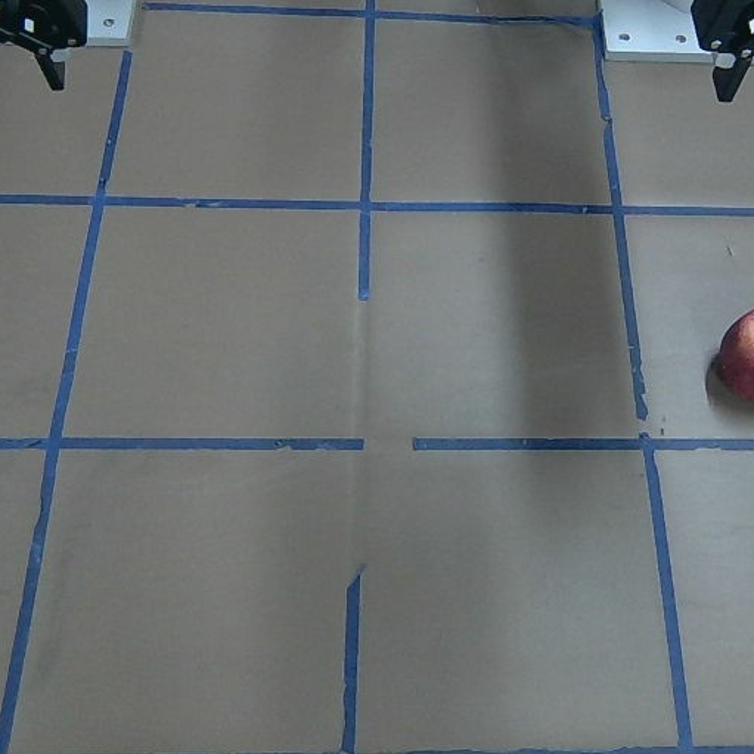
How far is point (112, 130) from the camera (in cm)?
99.7
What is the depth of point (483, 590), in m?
0.797
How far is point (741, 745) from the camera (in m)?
0.749
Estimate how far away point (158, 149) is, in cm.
99.1
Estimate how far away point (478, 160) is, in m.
1.001
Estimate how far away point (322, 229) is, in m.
0.954
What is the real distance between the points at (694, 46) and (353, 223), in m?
0.415
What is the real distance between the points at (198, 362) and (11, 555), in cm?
21.0
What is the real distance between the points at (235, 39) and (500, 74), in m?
0.277
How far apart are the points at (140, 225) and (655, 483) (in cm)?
51.4
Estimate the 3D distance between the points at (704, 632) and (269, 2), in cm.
75.1
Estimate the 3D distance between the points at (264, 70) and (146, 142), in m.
0.142
